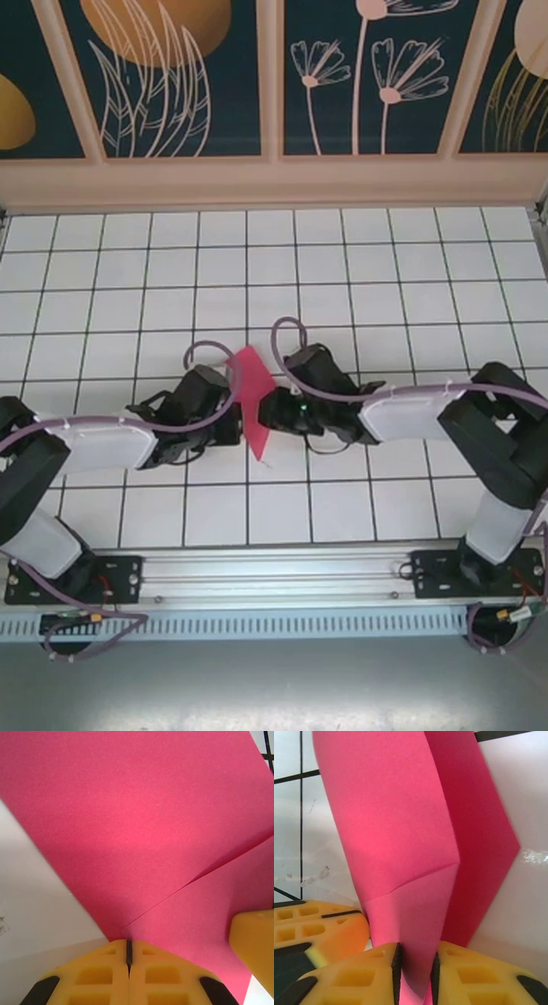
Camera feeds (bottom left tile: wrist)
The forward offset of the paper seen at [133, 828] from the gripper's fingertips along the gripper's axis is 2.6 cm.
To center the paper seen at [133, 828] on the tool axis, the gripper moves 0.1 cm to the right and 4.5 cm up.
